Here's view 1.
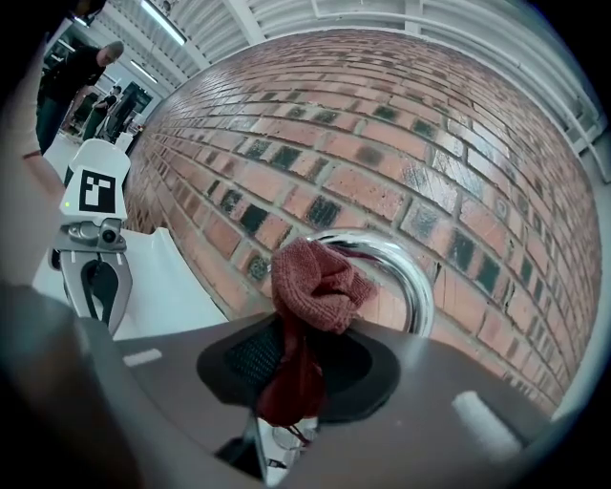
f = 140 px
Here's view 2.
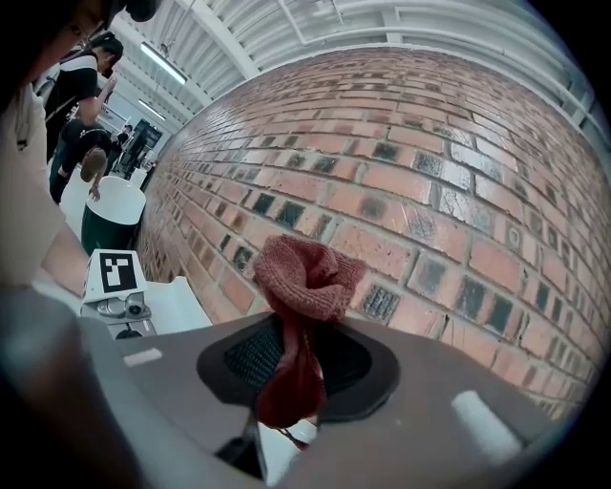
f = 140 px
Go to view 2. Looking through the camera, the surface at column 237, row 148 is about 44.0 centimetres away.
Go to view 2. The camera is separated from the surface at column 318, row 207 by 24.6 centimetres.
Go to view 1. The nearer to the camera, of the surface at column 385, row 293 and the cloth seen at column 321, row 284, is the cloth seen at column 321, row 284.
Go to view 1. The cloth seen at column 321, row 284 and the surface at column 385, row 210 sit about 15.7 centimetres from each other.
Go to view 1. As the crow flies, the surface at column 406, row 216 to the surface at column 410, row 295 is 12.6 centimetres.
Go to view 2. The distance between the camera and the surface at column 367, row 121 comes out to 25.9 centimetres.
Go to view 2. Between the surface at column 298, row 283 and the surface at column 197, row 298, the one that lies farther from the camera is the surface at column 197, row 298.
